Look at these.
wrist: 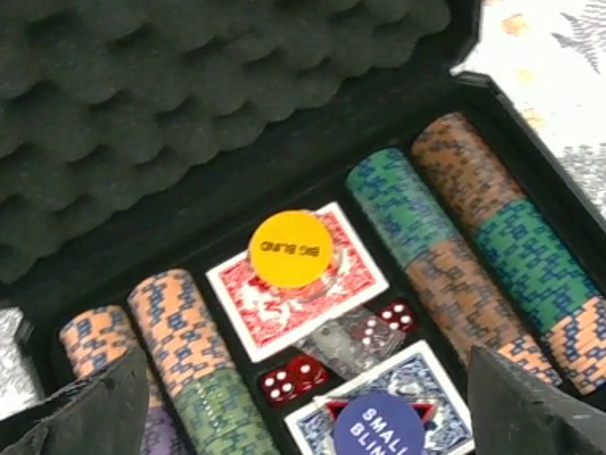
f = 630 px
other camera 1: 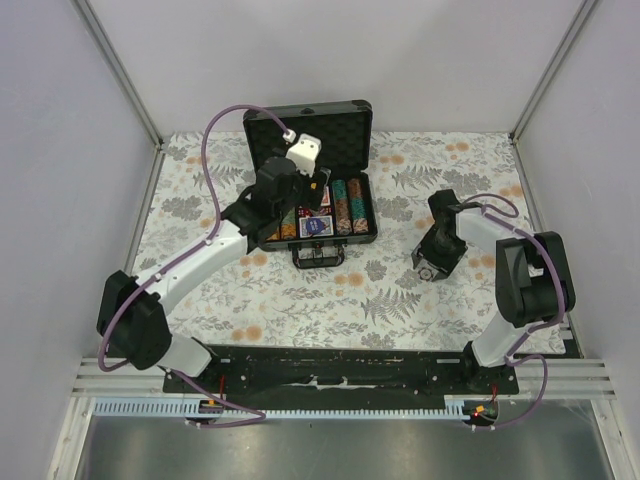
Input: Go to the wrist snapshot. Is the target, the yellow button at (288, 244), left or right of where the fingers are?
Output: left
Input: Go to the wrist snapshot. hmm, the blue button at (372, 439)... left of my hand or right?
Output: right
